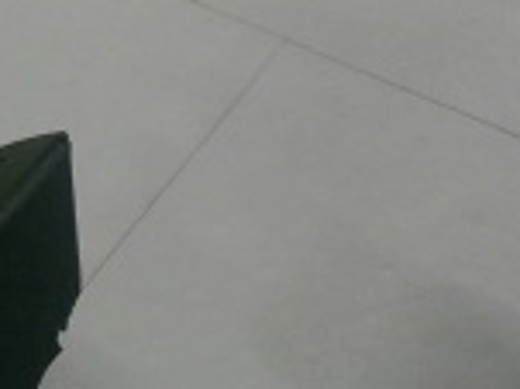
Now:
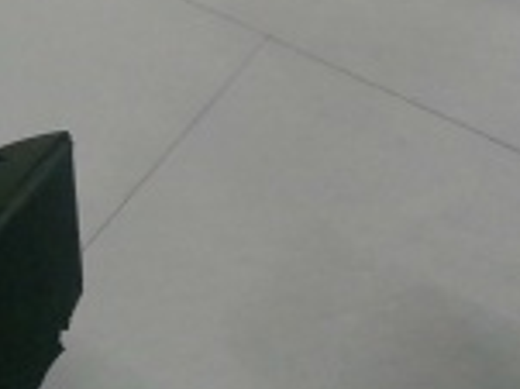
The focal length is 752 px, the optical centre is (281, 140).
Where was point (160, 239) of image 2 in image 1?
[182, 242]
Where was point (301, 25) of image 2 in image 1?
[318, 25]
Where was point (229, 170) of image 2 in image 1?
[249, 172]
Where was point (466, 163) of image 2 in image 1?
[487, 159]
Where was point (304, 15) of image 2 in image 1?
[321, 15]
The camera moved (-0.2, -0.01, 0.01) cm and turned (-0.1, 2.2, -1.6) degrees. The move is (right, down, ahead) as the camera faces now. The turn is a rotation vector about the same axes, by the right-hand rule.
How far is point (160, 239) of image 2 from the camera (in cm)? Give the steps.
Match in image 1: (182, 242)
Lens distortion: small
With the camera's turn undone = (182, 242) rotated by (0.1, -2.2, 1.6) degrees = (150, 238)
Shift in x = 150 - 160 = -10 px
Pixels from centre = 150 - 281 = -131 px
Depth = (focal length * move right - pixels from centre * move ahead) / shift = (752 * (-0.2) - (-131) * 0.01) / (-10) = (-150.4 - (-1.31)) / (-10) = -149.09 / (-10) = 14.9 cm
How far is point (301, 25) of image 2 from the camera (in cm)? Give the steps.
Match in image 1: (318, 25)
Lens distortion: small
With the camera's turn undone = (318, 25) rotated by (0.1, -2.2, 1.6) degrees = (292, 24)
Shift in x = 292 - 301 = -9 px, too small to triangulate
Estimated depth ~ 17.2 cm
